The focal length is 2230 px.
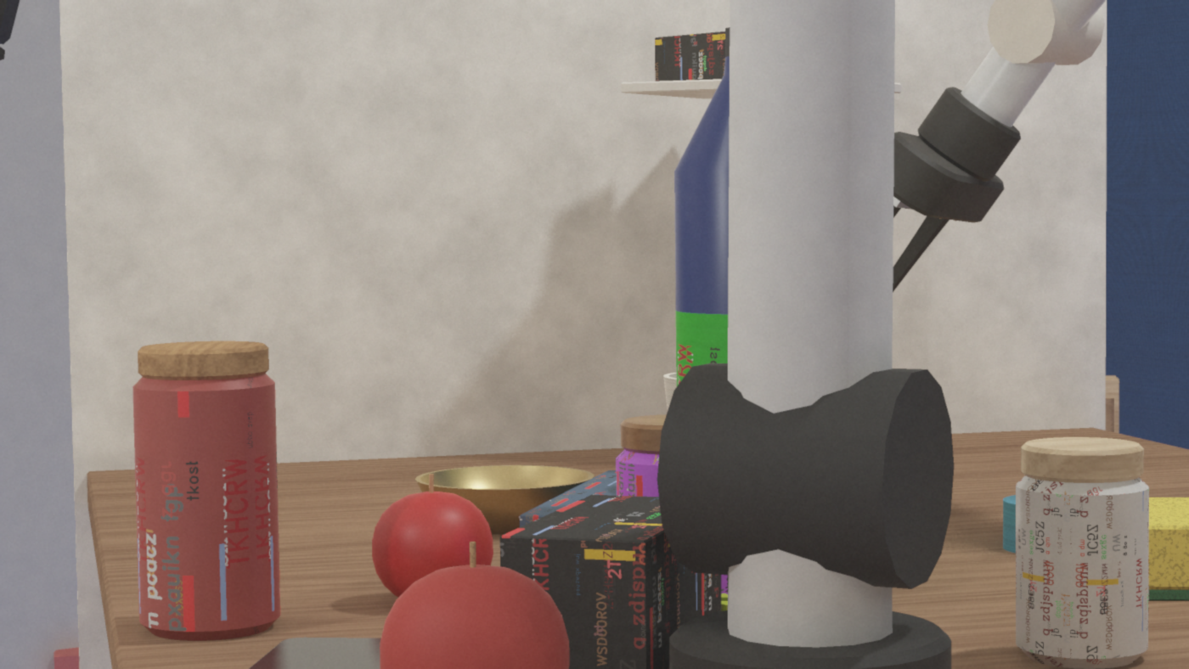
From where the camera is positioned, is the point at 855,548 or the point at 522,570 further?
the point at 522,570

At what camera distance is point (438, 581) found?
89.9 cm

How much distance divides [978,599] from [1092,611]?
0.590ft

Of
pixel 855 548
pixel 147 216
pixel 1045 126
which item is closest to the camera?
pixel 855 548

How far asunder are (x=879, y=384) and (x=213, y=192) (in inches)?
38.83

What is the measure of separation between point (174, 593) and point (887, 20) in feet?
1.51

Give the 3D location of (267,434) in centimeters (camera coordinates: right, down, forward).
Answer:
(-16.6, 5.1, 113.2)

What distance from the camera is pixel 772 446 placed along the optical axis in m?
0.91

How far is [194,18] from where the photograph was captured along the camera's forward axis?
70.20 inches

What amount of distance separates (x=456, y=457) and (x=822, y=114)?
3.198 feet

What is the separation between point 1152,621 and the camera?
113.9cm

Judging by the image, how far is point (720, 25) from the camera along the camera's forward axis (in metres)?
1.89

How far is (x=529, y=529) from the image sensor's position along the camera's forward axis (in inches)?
39.25

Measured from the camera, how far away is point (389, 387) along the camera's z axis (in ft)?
6.04

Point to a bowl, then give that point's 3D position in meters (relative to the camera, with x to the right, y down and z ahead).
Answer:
(505,501), at (-0.056, 0.106, 1.413)

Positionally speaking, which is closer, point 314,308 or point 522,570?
point 522,570

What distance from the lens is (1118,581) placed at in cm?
102.5

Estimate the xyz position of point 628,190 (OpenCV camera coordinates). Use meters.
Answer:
(0.028, -0.121, 1.879)
